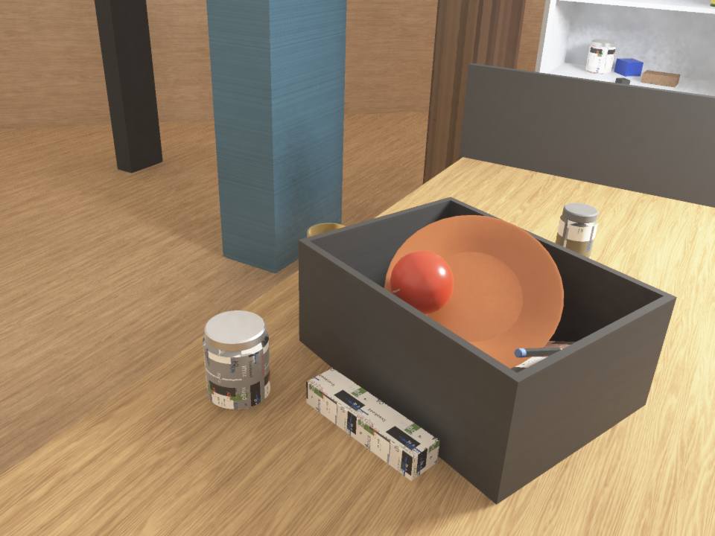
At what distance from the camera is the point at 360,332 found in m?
0.890

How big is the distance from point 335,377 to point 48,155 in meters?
3.222

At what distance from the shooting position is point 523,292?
91.1 cm

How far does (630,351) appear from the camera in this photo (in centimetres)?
82.3

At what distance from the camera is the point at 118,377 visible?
192.6cm

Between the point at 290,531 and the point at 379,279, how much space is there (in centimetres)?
45.6

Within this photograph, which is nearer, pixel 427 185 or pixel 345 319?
pixel 345 319

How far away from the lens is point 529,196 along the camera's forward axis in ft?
5.269

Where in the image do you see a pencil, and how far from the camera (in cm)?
(535, 352), 81.1 cm

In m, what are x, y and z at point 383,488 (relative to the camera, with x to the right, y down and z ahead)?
(0.030, 0.252, 0.775)

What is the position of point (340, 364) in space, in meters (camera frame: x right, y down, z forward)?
(-0.024, 0.136, 0.954)

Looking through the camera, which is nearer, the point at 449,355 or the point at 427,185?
the point at 449,355

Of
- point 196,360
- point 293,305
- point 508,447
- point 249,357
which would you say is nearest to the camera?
point 508,447

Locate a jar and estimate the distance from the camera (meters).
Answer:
(237, 359), 0.844 meters

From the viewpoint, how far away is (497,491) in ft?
2.468

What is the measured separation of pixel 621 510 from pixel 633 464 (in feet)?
0.268

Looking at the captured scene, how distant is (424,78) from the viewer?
14.859 feet

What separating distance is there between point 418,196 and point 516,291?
69.7cm

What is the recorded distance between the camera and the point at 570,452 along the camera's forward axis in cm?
83.0
